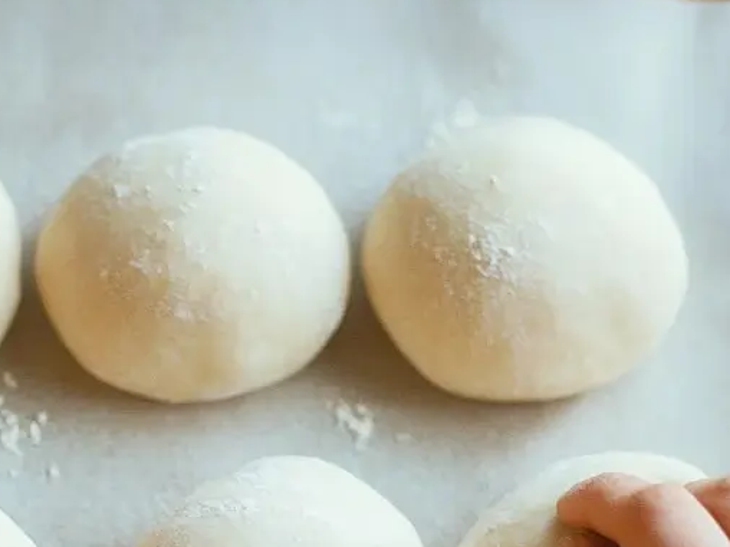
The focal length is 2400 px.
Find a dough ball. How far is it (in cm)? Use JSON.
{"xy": [523, 260], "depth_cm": 62.2}
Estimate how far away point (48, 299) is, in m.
0.648
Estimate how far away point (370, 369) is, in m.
0.653
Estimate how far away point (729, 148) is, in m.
0.667
